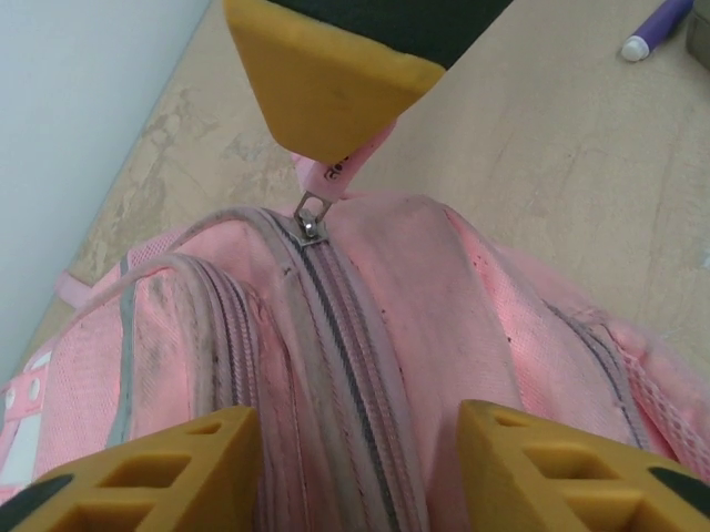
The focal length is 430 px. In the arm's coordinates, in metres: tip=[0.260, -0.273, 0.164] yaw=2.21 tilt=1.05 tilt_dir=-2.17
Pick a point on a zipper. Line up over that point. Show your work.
Zipper: at (333, 321)
Going straight down, the gripper lands at: (354, 420)
Gap right in the image ≈ -0.002 m
Gap up in the image ≈ 0.022 m
Image right, in the arm's axes = (cos(yaw), sin(yaw)) = (cos(2.21), sin(2.21)) = (-0.597, 0.803)
Image up, in the arm's axes = (-sin(yaw), cos(yaw)) = (-0.803, -0.597)
Move = gap right × image right + gap up × image up = -0.002 × (-0.597, 0.803) + 0.022 × (-0.803, -0.597) = (-0.016, -0.015) m
Target = tip + move = (0.260, -0.273) + (-0.016, -0.015) = (0.244, -0.288) m
Length of the move = √((-0.016)² + (-0.015)²) = 0.022 m
Lined up to begin with (within 0.02 m)? 0.022 ≥ 0.02, so no
